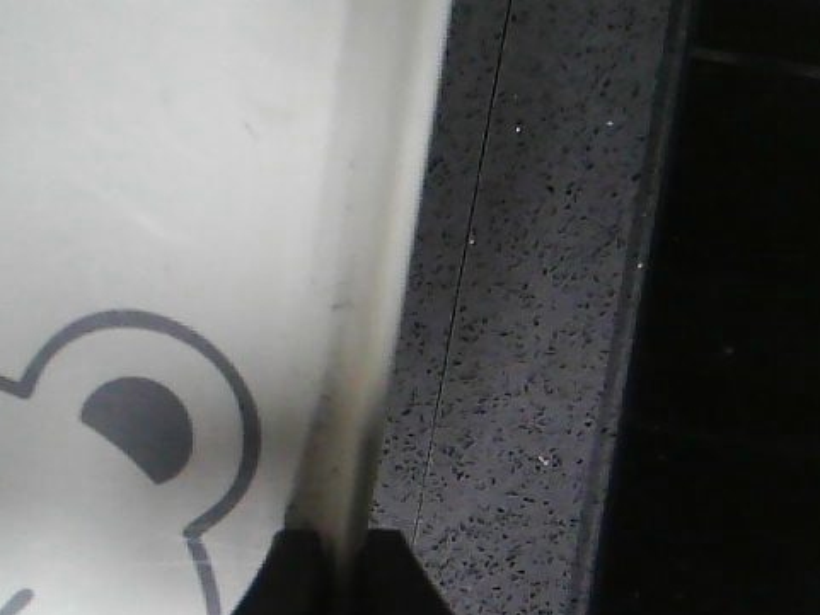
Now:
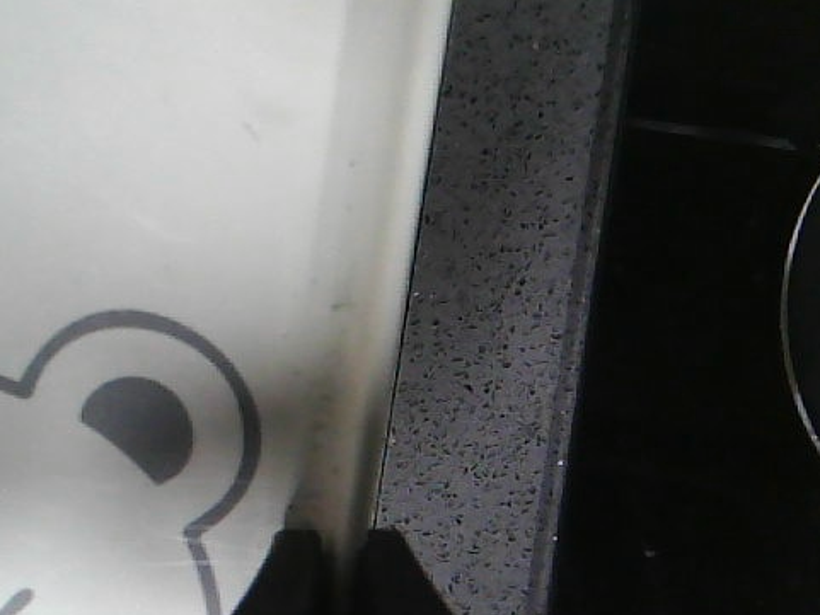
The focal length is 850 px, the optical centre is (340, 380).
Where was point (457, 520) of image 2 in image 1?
[533, 329]
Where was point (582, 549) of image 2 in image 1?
[657, 354]
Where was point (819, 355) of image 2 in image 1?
out of view
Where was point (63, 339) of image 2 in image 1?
moved
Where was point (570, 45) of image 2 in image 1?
out of view
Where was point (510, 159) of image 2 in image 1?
out of view
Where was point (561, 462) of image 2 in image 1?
[637, 272]
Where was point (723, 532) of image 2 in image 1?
[798, 338]
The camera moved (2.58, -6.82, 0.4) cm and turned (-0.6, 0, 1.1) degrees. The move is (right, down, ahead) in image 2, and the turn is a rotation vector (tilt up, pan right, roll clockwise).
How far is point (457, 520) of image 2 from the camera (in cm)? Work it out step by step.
Same point in image 1: (533, 329)
Lens distortion: small
Corrected for the turn = (533, 329) rotated by (0.6, 0, -1.1) degrees = (532, 316)
Parallax in y = 316 − 520 = -204 px
Pixels from centre = 316 − 380 = -64 px
Depth = (focal length × move down − pixels from centre × move ahead) / parallax = (850 × (-6.82) − (-64) × 0.4) / (-204) = (-5797 − (-25.6)) / (-204) = -5771.4 / (-204) = 28.3 cm
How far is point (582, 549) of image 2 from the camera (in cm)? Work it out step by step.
Same point in image 1: (657, 354)
Lens distortion: small
Corrected for the turn = (657, 354) rotated by (0.6, 0, -1.1) degrees = (656, 339)
Parallax in y = 339 − 549 = -210 px
Pixels from centre = 339 − 380 = -41 px
Depth = (focal length × move down − pixels from centre × move ahead) / parallax = (850 × (-6.82) − (-41) × 0.4) / (-210) = (-5797 − (-16.4)) / (-210) = -5780.6 / (-210) = 27.5 cm
